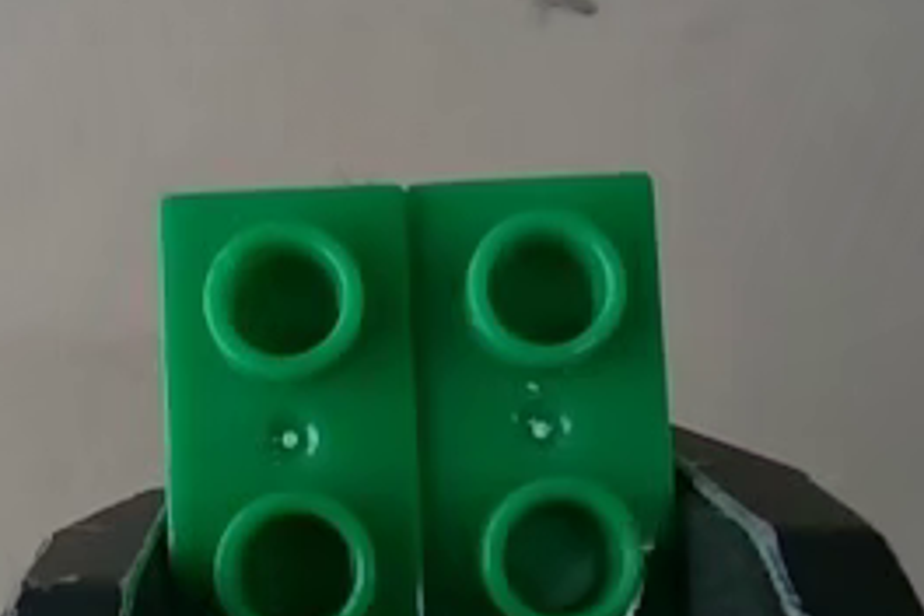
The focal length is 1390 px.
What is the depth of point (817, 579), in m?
0.074
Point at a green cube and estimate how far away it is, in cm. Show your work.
Location: (295, 505)
Edge pixels: (170, 447), (415, 440)
Size in the image = √((415 − 170)² + (447 − 440)²) = 245 px
Physical size ≈ 1.6 cm
Depth = focal length × physical size ÷ size in the image = 1390 × 1.6 ÷ 245 = 9.1 cm
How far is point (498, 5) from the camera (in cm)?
16.0
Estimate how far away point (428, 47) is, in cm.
15.9
